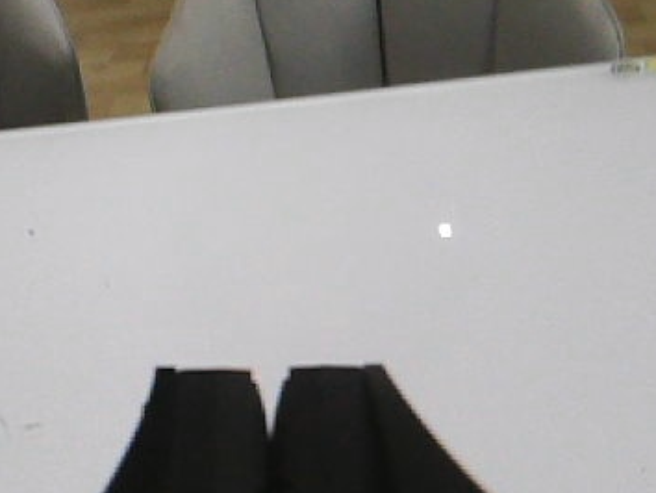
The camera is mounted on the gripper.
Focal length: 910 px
Q: What's the z-distance of pixel x=251, y=269 from the camera?
Options: 49.2 inches | 26.2 inches | 7.4 inches | 13.9 inches
A: 26.2 inches
Q: What's the z-distance of pixel x=592, y=447 from the camera?
Options: 112.8 inches | 35.8 inches | 20.1 inches | 63.5 inches
A: 20.1 inches
Q: What's the z-distance of pixel x=651, y=247 from the camera?
Options: 89.9 inches | 25.1 inches | 47.5 inches
A: 25.1 inches
